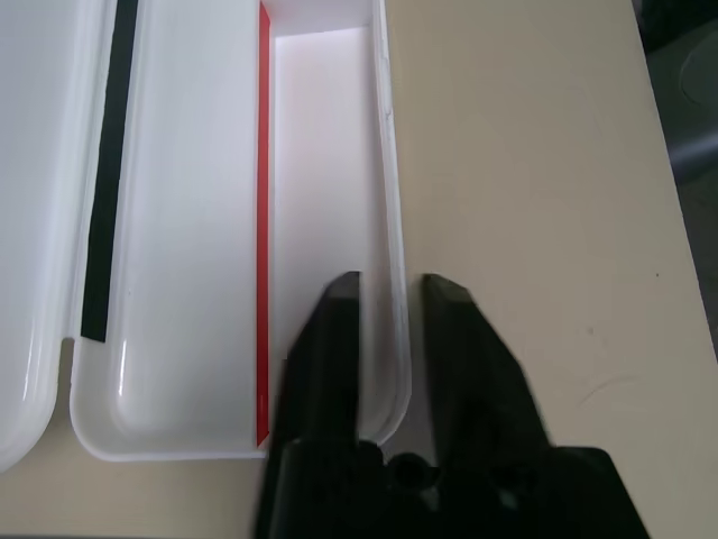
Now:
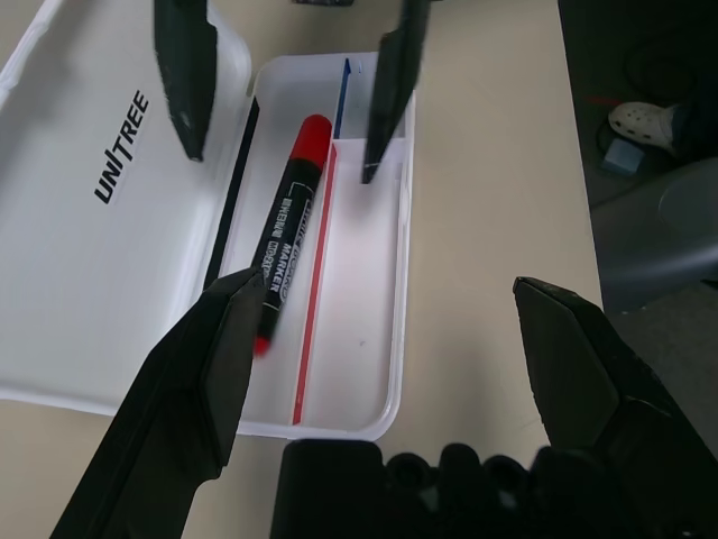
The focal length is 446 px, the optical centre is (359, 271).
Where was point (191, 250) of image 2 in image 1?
[58, 191]
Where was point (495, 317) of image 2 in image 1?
[536, 241]
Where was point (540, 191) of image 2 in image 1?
[578, 47]
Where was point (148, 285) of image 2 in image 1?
out of view
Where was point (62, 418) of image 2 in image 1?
out of view
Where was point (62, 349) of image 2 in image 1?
out of view
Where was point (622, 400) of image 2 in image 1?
on the gripper
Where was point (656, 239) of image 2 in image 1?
[675, 118]
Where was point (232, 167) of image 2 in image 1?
[110, 54]
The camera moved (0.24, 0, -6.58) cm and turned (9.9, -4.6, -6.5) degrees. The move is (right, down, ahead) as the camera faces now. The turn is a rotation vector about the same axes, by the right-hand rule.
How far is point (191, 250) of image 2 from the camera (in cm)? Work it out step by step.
In image 1: (58, 191)
Lens distortion: small
Corrected for the turn = (58, 191) rotated by (-9.9, 4.6, 6.5) degrees = (119, 241)
Shift in x = 119 - 191 = -72 px
Pixels from centre = 119 - 359 = -240 px
Depth = (focal length * move right - pixels from centre * move ahead) / shift = (446 * 0.24 - (-240) * (-6.58)) / (-72) = (107.04 - 1579.2) / (-72) = -1472.16 / (-72) = 20.4 cm
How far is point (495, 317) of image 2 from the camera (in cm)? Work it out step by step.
In image 1: (536, 241)
Lens distortion: small
Corrected for the turn = (536, 241) rotated by (-9.9, 4.6, 6.5) degrees = (578, 342)
Shift in x = 578 - 495 = 83 px
Pixels from centre = 578 - 359 = 219 px
Depth = (focal length * move right - pixels from centre * move ahead) / shift = (446 * 0.24 - 219 * (-6.58)) / 83 = (107.04 - (-1441.02)) / 83 = 1548.06 / 83 = 18.7 cm
